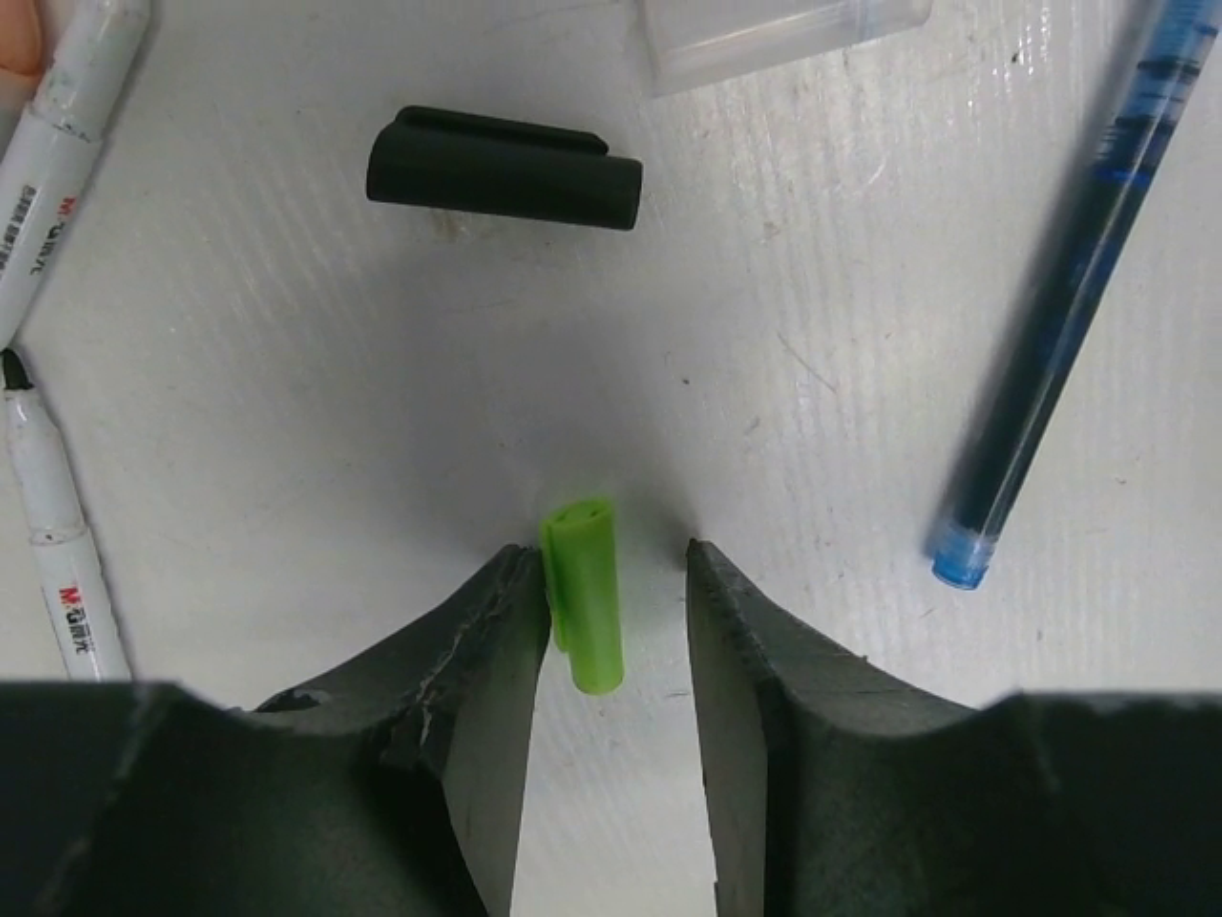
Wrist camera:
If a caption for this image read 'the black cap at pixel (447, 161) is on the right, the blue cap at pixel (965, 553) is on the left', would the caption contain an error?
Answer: yes
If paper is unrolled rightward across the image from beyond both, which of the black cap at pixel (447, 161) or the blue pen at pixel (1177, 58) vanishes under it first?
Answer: the black cap
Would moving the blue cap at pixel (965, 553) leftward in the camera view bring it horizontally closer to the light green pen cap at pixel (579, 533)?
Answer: yes
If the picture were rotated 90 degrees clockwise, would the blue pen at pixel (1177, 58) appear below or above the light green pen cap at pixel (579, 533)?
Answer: below
